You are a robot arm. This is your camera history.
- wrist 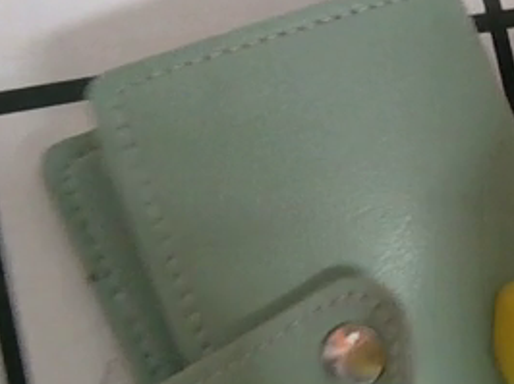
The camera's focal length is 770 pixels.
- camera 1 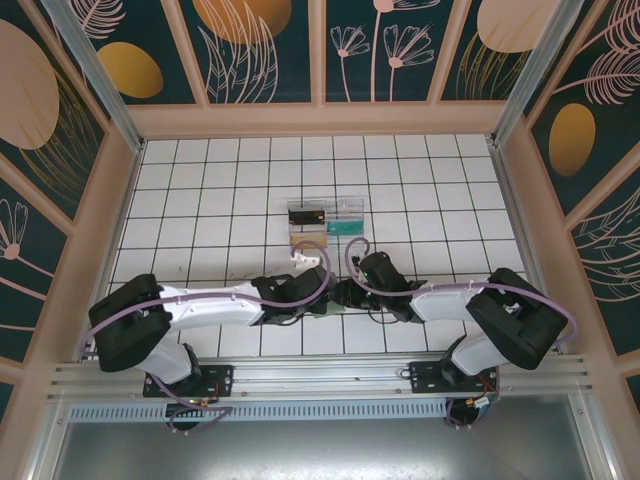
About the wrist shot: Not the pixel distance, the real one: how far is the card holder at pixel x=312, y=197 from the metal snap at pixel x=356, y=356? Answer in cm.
Around 2.6 cm.
